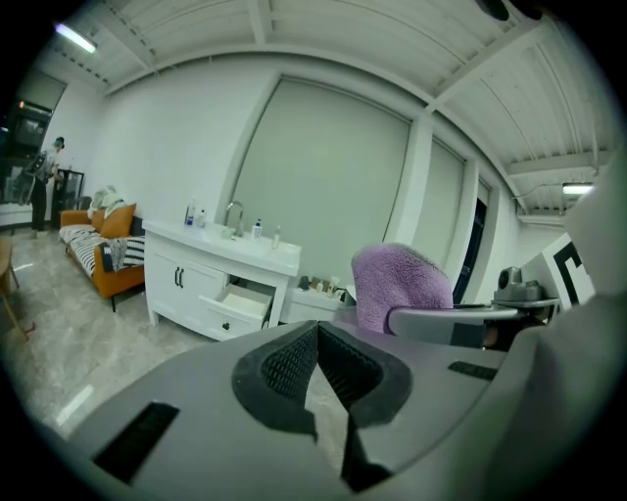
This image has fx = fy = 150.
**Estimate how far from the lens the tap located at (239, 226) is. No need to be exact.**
40 in

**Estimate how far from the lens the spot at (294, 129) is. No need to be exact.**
46 in

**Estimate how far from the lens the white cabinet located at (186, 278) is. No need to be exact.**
27 in

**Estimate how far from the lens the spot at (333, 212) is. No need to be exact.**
52 in

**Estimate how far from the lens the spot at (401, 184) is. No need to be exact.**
52 in

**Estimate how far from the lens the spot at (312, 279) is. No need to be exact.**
55 in

